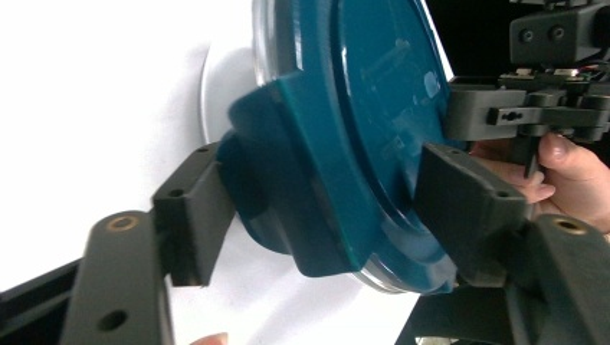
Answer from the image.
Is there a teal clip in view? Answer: Yes.
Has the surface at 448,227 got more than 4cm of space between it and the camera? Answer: Yes.
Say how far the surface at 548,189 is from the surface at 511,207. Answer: Just about 16.7cm.
